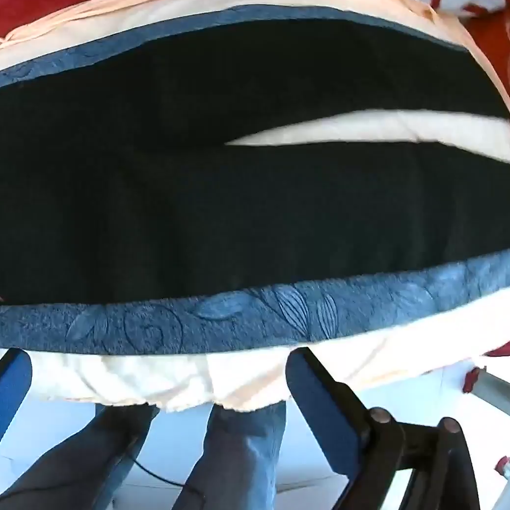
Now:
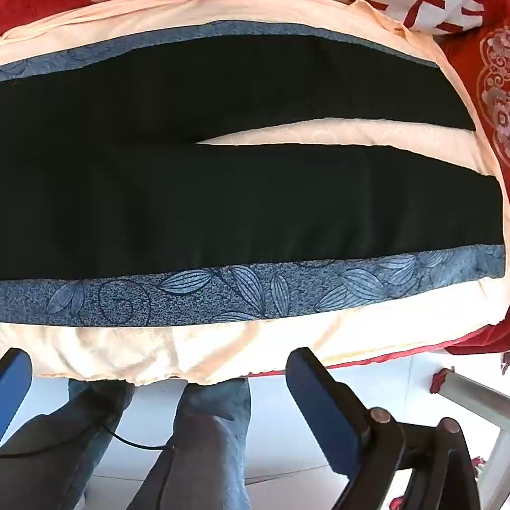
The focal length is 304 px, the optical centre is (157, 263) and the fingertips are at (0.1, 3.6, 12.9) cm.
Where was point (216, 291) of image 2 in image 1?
[257, 315]
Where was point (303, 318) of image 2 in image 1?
[350, 339]
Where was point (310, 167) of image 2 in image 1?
[357, 169]
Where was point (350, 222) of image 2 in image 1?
[401, 230]
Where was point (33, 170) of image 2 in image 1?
[45, 181]
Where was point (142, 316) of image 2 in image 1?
[173, 343]
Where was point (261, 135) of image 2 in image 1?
[299, 132]
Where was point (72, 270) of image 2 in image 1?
[94, 294]
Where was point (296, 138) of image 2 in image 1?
[338, 135]
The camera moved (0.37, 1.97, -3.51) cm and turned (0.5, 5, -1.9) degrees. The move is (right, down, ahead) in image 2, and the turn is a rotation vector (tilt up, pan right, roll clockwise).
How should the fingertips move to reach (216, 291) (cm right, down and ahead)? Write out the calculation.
In image 1: (257, 315)
Lens distortion: too large to triangulate
Depth ≈ 26.8 cm
Right of the camera = (x - centre x) · depth / focal length = (216 - 157) · 26.8 / 304 = 5.2 cm
Down from the camera = (y - centre y) · depth / focal length = (291 - 263) · 26.8 / 304 = 2.5 cm
Offset = (right, down, depth) - fingertips = (5.2, 2.5, 26.8) - (0.1, 3.6, 12.9) = (5.1, -1.1, 13.9) cm
If I closed now, would that point be between the fingertips? no
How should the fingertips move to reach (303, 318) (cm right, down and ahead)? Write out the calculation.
In image 1: (350, 339)
Lens distortion: too large to triangulate
Depth ≈ 26.8 cm
Right of the camera ≈ 14.2 cm
Down from the camera ≈ 5.4 cm
Offset = (right, down, depth) - fingertips = (14.2, 5.4, 26.8) - (0.1, 3.6, 12.9) = (14.1, 1.8, 13.9) cm
If I closed now, would that point be between the fingertips? no
